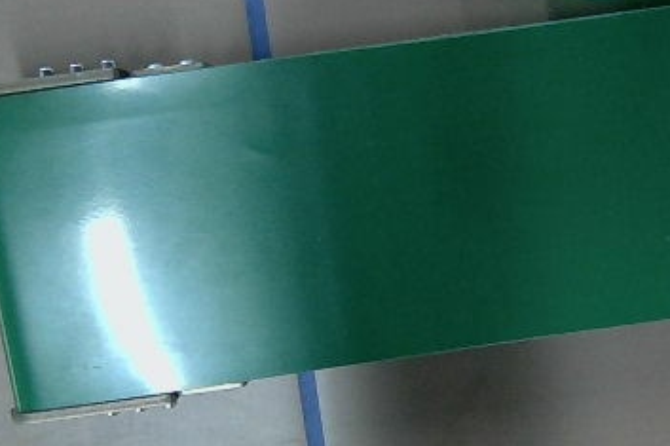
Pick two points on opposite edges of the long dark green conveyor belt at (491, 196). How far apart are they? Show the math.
Actual size ≈ 14.5 cm
Opposite edges: (471, 34), (510, 339)
Size in the image = √((510 - 471)² + (339 - 34)²) = 307 px
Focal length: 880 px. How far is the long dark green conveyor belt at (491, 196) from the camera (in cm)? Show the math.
Distance = focal length · actual size / size in the image = 880 · 14.5 / 307 = 41.6 cm
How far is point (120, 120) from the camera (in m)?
0.404
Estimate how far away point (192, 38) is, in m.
0.472
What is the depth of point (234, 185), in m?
0.409
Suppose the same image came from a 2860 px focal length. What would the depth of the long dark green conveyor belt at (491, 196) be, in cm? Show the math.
Distance = focal length · actual size / size in the image = 2860 · 14.5 / 307 = 135.1 cm
